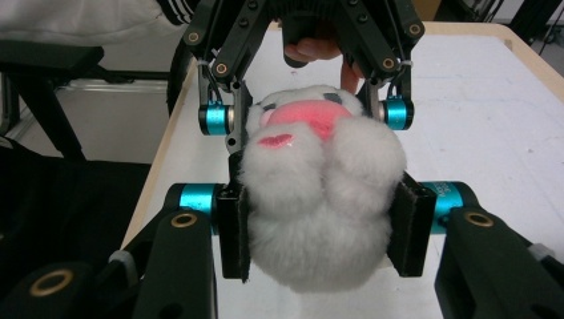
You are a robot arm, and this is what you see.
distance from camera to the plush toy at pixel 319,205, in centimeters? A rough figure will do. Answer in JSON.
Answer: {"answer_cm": 8}
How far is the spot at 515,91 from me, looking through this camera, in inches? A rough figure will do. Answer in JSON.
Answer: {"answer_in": 16}
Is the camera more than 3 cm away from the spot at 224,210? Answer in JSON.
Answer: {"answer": true}
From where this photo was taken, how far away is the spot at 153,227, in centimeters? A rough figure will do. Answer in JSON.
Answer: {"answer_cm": 7}
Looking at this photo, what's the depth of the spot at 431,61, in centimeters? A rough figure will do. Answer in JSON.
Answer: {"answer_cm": 45}
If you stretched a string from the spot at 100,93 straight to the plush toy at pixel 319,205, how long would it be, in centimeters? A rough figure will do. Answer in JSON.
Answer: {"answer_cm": 176}
